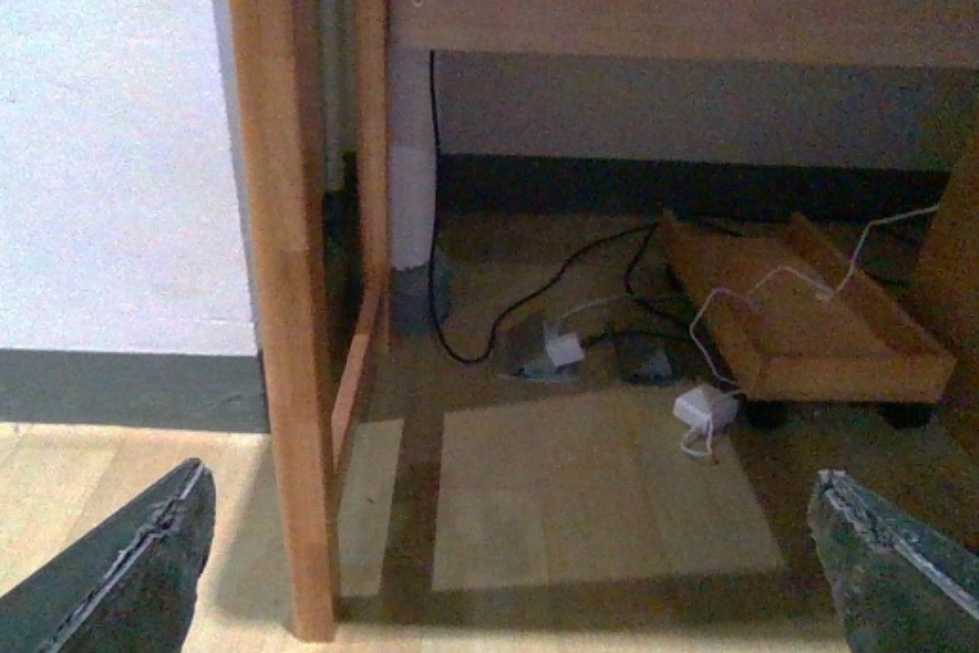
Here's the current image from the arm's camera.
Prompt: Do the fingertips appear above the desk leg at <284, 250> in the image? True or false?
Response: false

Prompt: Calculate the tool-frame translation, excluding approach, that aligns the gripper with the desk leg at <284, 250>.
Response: left 107 millimetres; down 119 millimetres

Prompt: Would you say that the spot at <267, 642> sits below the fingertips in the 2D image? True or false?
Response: true

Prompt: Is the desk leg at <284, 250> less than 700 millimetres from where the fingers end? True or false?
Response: true

